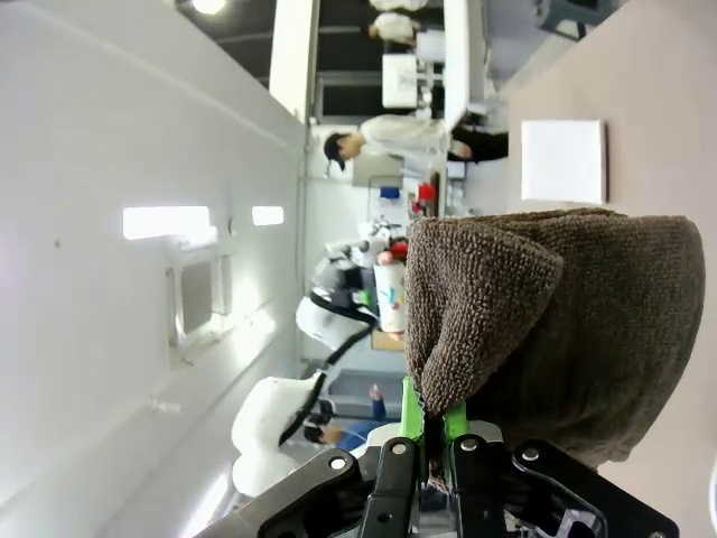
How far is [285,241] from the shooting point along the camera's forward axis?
489.7 centimetres

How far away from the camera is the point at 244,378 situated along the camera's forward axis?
3.70 metres

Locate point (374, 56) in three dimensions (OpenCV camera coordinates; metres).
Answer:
(0.309, -3.119, 5.106)

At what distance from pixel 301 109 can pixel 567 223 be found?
5.49 metres

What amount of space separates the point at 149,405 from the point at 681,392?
2559mm

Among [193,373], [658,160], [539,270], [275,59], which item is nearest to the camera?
[539,270]

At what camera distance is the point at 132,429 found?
202.4cm

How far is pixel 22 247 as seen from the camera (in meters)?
1.29

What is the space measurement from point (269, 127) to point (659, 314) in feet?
14.94

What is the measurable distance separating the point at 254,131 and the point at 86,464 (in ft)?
10.81

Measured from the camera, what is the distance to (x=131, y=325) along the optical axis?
207.9cm

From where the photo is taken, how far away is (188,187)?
105.23 inches

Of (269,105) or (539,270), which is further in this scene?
(269,105)

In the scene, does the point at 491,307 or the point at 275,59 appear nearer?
the point at 491,307

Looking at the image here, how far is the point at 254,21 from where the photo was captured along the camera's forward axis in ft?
14.81

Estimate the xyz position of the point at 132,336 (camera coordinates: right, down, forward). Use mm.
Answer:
(-1253, 317, 2092)

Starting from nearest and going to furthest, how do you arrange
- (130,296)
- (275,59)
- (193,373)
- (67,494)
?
1. (67,494)
2. (130,296)
3. (193,373)
4. (275,59)

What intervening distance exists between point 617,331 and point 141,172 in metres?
2.49

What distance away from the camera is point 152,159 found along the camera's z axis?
222.1 cm

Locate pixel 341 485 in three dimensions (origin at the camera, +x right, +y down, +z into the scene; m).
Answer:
(-0.003, 0.049, 0.090)

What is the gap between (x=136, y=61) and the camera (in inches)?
74.23

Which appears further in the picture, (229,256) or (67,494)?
(229,256)

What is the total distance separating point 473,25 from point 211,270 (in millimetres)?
2504
